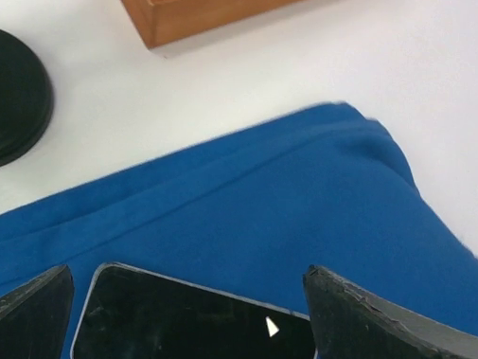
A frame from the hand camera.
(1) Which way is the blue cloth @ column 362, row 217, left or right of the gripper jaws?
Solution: right
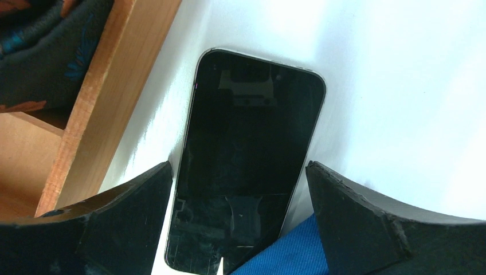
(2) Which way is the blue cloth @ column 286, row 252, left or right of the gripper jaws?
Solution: right
